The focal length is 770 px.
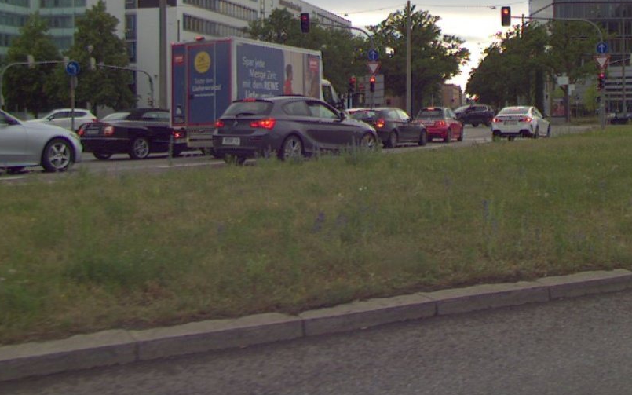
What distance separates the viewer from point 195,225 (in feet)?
22.5

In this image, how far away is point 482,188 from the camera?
9268mm

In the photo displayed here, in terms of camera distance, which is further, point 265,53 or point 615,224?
point 265,53

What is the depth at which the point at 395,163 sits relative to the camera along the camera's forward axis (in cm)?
1163

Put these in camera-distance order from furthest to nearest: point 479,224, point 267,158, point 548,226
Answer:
1. point 267,158
2. point 479,224
3. point 548,226

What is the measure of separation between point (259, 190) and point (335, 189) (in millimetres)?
849

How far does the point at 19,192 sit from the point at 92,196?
30.5 inches

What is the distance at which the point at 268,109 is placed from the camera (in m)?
15.2

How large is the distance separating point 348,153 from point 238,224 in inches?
273

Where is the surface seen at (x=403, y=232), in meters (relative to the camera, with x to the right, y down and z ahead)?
(0.77, 0.28, 6.79)

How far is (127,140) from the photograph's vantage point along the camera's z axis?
21.1 meters

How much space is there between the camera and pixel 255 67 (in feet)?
65.6

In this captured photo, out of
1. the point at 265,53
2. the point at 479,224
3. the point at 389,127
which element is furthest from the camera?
the point at 389,127

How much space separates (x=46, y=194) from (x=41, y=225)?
129cm

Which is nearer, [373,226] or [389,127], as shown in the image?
[373,226]

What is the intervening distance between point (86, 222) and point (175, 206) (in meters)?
1.04

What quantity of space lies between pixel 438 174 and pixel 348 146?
3.00 meters

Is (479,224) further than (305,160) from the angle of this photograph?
No

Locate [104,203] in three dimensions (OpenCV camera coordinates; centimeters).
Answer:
(-202, 5, 755)

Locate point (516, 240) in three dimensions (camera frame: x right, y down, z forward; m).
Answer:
(1.73, 0.35, 6.69)

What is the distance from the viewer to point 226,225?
22.2ft

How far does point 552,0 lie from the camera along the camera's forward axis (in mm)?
40023

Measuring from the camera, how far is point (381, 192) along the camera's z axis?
28.8 feet
